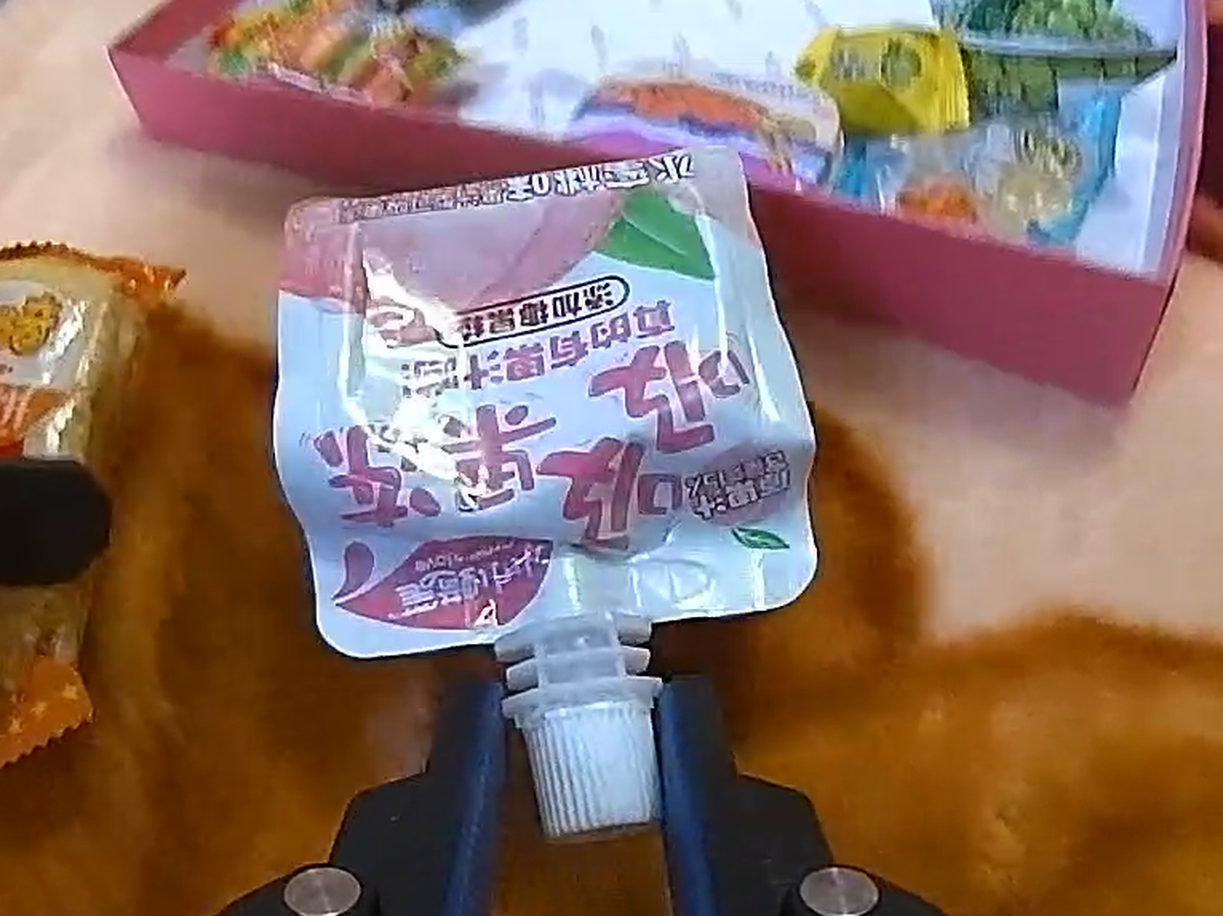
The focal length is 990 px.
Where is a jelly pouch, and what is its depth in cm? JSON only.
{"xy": [539, 419], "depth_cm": 12.4}
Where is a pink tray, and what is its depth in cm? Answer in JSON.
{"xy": [960, 280], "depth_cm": 16.5}
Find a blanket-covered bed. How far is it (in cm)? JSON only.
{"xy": [1147, 659], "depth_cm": 13.8}
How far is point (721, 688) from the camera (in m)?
0.15
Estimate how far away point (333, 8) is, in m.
0.24
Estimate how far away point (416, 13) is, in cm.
28.8
